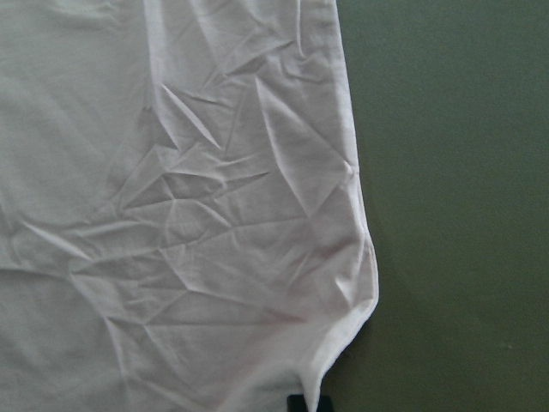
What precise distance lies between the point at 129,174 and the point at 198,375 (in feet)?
0.386

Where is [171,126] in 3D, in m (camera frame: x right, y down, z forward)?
(-0.059, -0.045, 0.228)

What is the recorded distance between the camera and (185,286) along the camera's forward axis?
0.711ft

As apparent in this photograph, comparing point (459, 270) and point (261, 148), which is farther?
point (261, 148)

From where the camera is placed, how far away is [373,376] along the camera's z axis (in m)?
0.196

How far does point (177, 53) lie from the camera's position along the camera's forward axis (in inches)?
9.12

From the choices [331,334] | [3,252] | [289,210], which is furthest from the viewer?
[3,252]

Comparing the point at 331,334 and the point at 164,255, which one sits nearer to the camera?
the point at 331,334

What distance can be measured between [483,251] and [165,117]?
0.184 m

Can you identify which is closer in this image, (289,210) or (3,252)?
(289,210)

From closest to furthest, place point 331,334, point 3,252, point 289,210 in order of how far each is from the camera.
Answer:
1. point 331,334
2. point 289,210
3. point 3,252

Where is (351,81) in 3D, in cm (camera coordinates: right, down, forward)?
(4.1, -6.7, 21.4)

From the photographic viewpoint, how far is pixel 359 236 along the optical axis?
0.203 metres

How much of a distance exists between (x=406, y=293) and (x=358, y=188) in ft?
0.189

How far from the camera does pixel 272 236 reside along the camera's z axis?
0.693 ft

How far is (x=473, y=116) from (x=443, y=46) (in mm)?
40

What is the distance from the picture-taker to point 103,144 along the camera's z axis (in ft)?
0.767

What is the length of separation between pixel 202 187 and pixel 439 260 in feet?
0.426

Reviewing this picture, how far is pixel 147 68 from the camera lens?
0.234 metres

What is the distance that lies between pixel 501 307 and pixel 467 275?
0.069ft

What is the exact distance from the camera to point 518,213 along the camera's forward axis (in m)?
0.193

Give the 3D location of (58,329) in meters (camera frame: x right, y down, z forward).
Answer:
(-0.124, 0.071, 0.227)

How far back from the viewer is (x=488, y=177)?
19.7 centimetres
